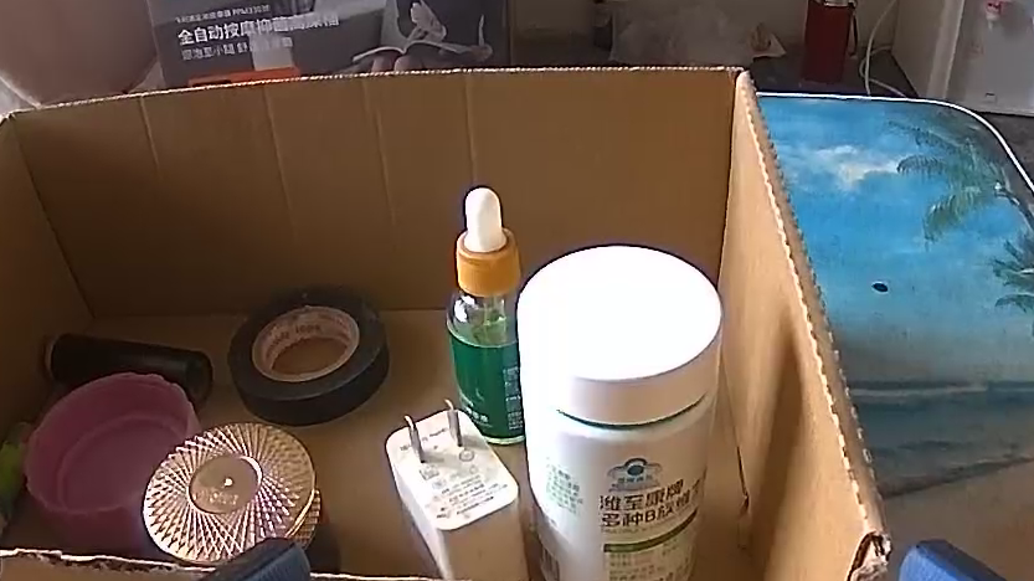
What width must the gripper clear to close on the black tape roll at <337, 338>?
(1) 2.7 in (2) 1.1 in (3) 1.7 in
(1) 2.7 in
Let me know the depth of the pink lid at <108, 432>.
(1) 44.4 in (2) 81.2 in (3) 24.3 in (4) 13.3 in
(4) 13.3 in
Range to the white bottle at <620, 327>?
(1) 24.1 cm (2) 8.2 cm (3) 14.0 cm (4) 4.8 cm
(1) 24.1 cm
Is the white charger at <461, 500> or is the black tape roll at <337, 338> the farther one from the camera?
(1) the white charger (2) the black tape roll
(2) the black tape roll
